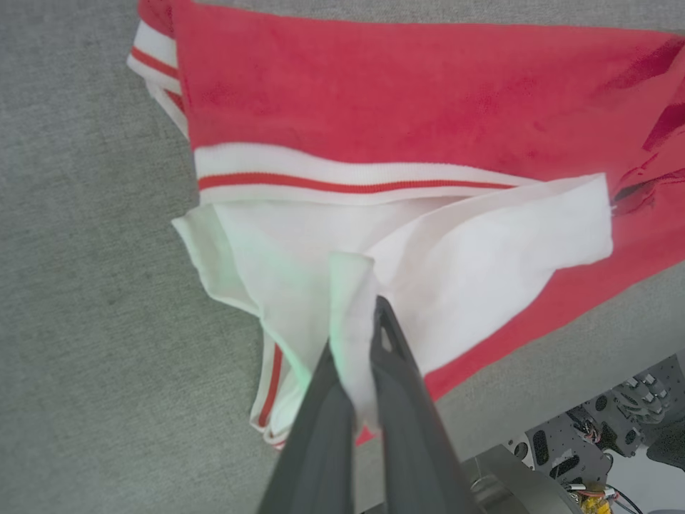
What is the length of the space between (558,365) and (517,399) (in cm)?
3.6

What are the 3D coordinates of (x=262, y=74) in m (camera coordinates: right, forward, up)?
(-0.029, 0.127, 0.066)

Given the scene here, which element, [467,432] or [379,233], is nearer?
[379,233]

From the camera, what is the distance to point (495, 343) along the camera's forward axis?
0.202 m

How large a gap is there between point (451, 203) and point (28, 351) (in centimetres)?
19.1

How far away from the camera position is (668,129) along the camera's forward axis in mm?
177

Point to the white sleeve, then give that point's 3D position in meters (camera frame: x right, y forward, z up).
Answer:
(487,243), at (0.064, 0.151, 0.006)

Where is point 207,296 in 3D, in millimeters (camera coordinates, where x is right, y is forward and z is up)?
(-59, 160, -17)

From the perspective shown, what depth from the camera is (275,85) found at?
12.9cm

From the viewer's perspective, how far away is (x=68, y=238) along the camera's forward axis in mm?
149

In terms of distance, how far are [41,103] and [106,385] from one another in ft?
0.393

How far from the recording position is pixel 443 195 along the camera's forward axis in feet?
0.500

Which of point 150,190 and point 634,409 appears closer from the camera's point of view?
point 150,190

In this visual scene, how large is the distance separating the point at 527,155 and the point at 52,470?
0.263 metres

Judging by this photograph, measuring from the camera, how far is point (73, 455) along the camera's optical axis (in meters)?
0.163

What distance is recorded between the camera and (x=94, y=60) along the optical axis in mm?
140

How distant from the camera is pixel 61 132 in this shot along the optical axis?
14.3cm

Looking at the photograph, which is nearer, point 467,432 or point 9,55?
point 9,55
